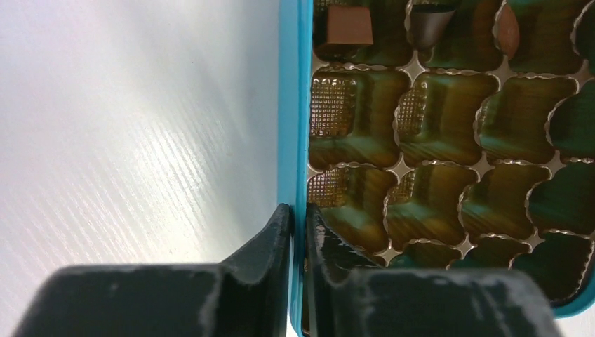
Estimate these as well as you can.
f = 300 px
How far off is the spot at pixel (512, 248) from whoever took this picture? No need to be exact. 17 centimeters
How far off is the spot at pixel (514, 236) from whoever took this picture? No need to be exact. 18 centimeters
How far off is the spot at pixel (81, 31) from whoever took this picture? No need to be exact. 13 centimeters
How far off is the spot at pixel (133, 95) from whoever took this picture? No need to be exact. 15 centimeters
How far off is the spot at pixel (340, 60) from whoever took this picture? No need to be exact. 16 centimeters
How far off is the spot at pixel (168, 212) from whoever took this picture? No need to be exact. 17 centimeters
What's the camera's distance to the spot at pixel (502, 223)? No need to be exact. 18 centimeters
